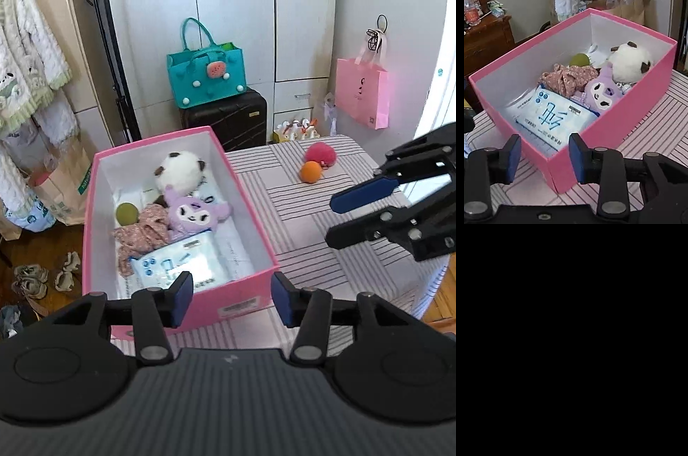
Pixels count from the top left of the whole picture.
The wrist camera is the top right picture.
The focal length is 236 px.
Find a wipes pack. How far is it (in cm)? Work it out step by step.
Position in the image: (550, 118)
Opposite edges: (538, 137), (566, 98)
Size in pixels = √((566 − 538)² + (137 − 98)²) = 48 px
Actual size ≈ 7.8 cm
Depth = focal length × actual size / size in pixels = 236 × 7.8 / 48 = 38.4 cm
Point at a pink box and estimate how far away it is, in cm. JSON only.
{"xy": [610, 121], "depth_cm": 28.4}
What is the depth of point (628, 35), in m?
0.420
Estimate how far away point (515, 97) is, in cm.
45.1
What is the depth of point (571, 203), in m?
0.298
